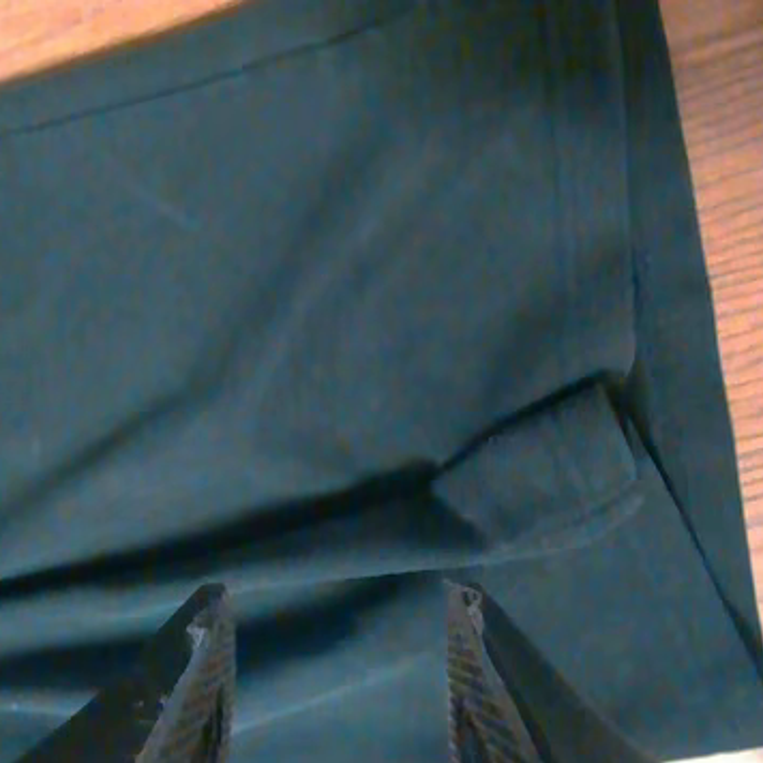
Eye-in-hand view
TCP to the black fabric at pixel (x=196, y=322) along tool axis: 14.7 cm
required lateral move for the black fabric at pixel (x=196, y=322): left
